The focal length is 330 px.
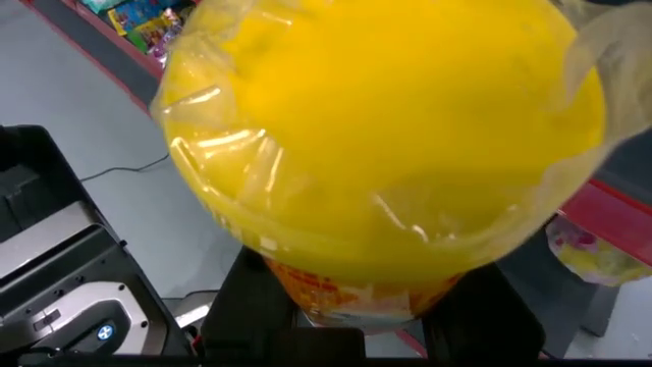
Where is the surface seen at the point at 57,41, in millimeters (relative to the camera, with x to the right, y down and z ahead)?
(-1440, -779, 1807)

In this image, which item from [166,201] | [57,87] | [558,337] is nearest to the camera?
[558,337]

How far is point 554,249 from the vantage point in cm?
63.4

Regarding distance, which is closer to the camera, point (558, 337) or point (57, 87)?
point (558, 337)

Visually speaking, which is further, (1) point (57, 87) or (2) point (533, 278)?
(1) point (57, 87)

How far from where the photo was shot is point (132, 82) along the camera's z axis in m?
1.452

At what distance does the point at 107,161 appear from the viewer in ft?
4.737

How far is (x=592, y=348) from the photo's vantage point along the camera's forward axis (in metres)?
1.023

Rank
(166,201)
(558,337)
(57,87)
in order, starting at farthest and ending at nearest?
1. (57,87)
2. (166,201)
3. (558,337)

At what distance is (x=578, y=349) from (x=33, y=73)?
2596mm

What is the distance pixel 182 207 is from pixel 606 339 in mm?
1518

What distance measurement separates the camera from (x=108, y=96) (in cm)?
160.2

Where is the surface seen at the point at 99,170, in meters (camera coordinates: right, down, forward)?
(-0.961, -0.062, 1.429)

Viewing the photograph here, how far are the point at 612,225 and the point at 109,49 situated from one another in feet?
5.908

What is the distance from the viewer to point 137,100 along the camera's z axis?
4.833 feet

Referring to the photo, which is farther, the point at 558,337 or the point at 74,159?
the point at 74,159

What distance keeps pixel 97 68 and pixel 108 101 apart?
246mm

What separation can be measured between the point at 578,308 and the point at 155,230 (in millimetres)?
1320

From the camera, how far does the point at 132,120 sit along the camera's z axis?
1527 mm

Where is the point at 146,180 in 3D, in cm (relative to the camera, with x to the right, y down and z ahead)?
(-75.3, -1.7, 141.6)

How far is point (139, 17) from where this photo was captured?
1044 mm

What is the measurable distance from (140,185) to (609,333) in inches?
69.47

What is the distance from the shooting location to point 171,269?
1.226 meters
